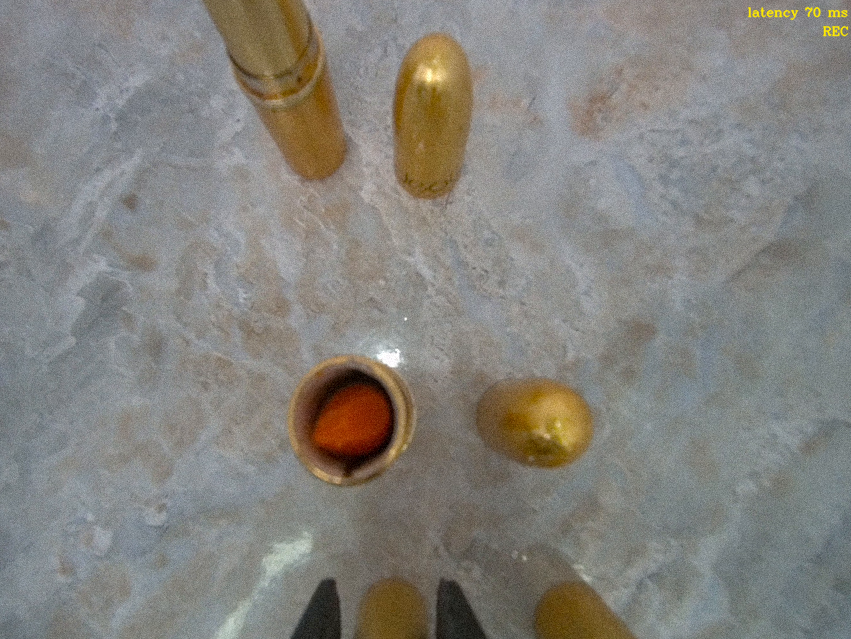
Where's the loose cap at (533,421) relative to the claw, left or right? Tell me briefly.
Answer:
Right, judging by the image.
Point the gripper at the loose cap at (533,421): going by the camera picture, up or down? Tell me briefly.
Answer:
Camera frame says up.
